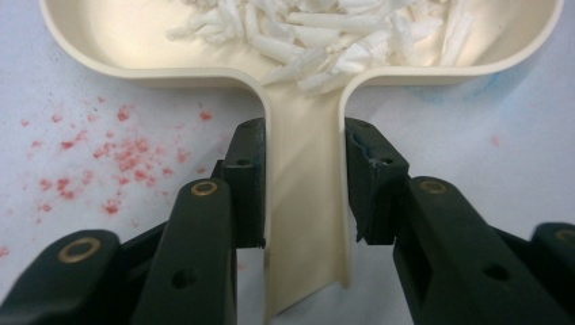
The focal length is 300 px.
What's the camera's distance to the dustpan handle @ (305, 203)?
10.2 centimetres, roughly.
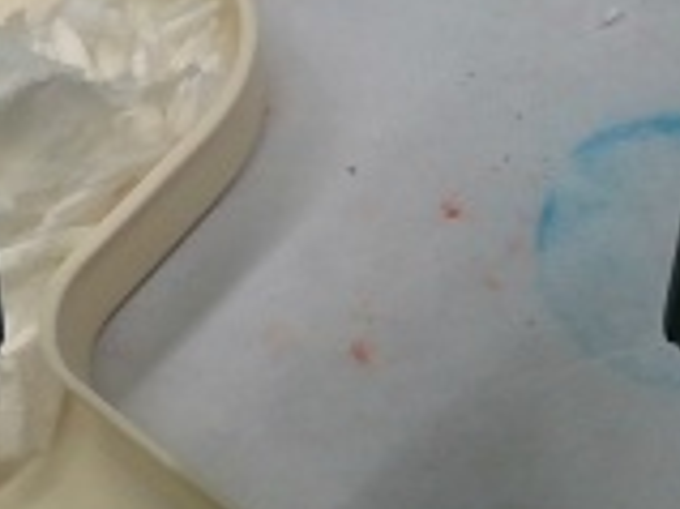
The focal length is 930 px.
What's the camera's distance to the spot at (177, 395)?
14.8 centimetres, roughly.
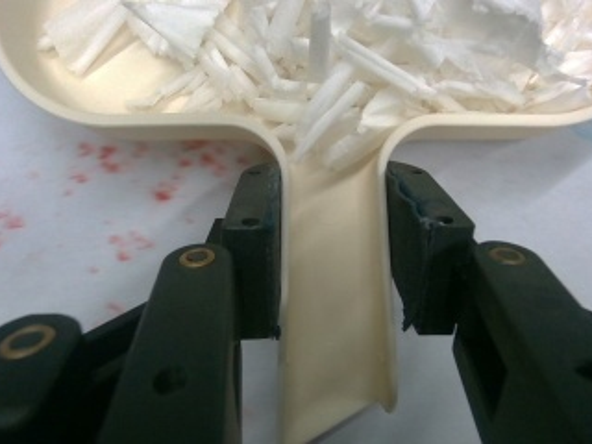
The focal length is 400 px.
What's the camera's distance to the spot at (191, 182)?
12.2 centimetres, roughly.
